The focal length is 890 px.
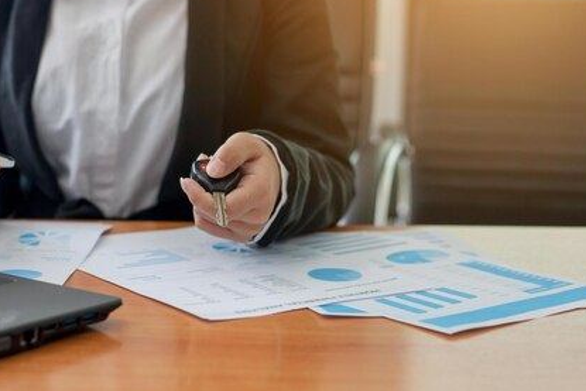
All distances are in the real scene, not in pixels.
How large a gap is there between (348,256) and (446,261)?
101mm

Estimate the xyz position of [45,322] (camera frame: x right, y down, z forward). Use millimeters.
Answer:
(-171, 88, 612)

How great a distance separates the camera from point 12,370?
57 centimetres

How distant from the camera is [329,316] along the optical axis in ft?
2.37

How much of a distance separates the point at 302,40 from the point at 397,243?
0.37m

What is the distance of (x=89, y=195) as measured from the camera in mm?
1253

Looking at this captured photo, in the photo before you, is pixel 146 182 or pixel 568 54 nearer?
pixel 146 182

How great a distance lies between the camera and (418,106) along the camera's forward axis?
1789 millimetres

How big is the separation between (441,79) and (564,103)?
25 centimetres

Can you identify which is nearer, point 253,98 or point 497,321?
point 497,321

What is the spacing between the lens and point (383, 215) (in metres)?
1.73

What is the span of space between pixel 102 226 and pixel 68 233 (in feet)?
0.18

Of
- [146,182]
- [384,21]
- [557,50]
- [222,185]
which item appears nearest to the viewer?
[222,185]

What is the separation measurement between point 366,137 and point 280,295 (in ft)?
3.66

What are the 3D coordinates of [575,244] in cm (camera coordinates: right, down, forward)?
(33, 6, 108)

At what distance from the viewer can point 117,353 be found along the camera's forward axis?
0.61 metres

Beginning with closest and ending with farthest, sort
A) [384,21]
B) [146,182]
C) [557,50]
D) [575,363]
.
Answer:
[575,363]
[146,182]
[557,50]
[384,21]

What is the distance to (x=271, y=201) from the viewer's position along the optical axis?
88cm

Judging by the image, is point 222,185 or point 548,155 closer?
point 222,185

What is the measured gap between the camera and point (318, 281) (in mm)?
835

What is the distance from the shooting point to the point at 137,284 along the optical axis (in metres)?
0.80

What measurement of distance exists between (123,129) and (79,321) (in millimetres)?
620

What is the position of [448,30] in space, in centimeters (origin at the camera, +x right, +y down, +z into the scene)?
(31, -33, 178)
